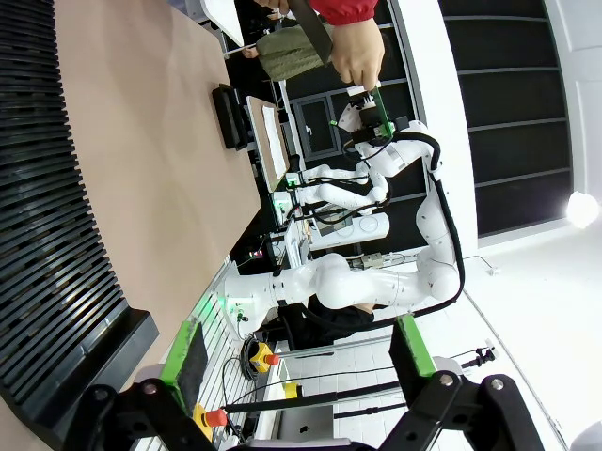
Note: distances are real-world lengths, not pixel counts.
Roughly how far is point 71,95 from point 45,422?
331mm

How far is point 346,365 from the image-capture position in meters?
3.328

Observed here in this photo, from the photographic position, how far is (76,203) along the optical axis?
280 mm

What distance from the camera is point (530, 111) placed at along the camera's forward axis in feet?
13.701

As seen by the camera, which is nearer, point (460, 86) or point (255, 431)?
point (255, 431)

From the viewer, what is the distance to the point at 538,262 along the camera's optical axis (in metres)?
3.980

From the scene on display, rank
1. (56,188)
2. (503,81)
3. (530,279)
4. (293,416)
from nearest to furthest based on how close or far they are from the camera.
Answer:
(56,188) < (293,416) < (530,279) < (503,81)

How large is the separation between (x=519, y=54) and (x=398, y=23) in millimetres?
1954

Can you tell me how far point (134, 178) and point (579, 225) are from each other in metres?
3.317

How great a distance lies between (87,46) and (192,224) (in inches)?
13.96

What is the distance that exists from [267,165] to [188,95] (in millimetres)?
1402

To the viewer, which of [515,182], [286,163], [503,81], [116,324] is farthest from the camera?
[515,182]

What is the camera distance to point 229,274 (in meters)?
1.071

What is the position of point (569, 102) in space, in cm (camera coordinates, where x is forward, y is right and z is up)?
(394.4, 430.7, 204.6)

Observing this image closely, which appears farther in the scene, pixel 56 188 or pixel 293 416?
pixel 293 416

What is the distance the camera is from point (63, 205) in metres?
0.258

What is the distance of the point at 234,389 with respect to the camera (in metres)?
0.921

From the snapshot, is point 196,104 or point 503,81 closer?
point 196,104

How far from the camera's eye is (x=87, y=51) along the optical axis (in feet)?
1.090

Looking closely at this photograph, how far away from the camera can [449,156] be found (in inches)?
173.35

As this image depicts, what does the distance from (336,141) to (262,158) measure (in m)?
3.073

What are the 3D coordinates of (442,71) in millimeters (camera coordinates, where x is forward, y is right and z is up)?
(4010, 1931, 2159)

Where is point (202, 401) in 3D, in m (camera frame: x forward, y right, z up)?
(0.730, -0.236, -0.414)
